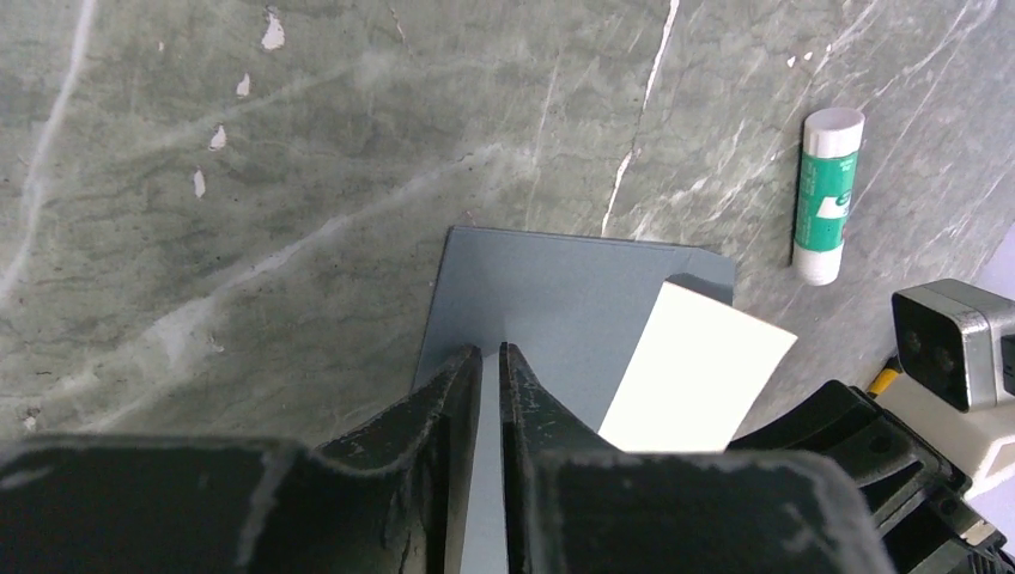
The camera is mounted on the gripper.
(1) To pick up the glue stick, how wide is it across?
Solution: 1.9 cm
